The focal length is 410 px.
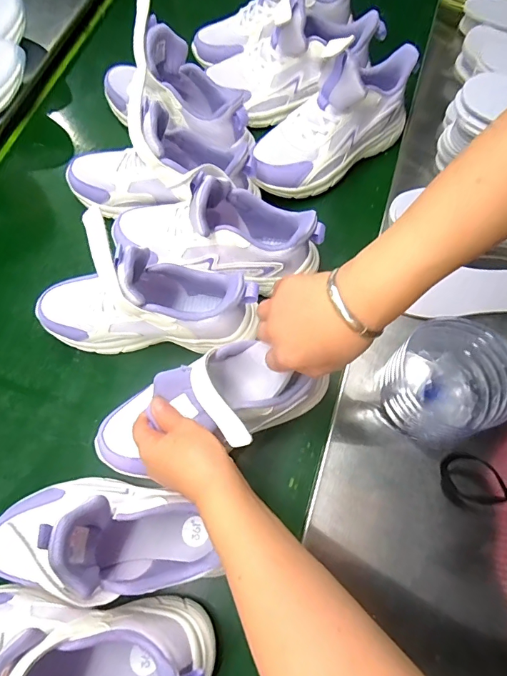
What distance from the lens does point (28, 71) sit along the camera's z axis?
66.2cm

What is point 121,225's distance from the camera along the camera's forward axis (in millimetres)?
506

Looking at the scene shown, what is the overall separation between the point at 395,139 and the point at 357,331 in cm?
44.4

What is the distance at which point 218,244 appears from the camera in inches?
17.88

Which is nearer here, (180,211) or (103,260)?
(103,260)

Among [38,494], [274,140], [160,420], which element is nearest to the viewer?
[160,420]

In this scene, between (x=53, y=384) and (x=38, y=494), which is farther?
(x=53, y=384)

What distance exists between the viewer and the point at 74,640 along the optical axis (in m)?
0.313

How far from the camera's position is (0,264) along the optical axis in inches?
21.78

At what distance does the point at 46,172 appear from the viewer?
24.12 inches

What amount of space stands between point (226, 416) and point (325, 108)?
40.5 centimetres

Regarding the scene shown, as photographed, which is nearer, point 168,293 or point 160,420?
point 160,420

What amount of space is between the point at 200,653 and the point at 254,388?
0.759ft

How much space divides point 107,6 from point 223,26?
255 mm

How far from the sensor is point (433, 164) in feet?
1.822

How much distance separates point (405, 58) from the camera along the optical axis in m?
0.532

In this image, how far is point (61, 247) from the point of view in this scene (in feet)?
1.818

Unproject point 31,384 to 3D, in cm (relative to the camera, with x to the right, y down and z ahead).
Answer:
(-26.2, 5.5, 49.1)

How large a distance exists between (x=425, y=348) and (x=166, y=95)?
0.440 meters

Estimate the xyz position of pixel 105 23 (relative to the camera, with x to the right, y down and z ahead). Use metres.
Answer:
(-0.260, -0.551, 0.729)

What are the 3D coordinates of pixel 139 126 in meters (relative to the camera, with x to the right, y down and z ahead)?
(-0.125, -0.232, 0.455)

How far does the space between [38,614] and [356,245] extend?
519 millimetres

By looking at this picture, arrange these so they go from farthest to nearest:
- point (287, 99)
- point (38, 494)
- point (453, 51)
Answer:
point (453, 51) > point (287, 99) > point (38, 494)
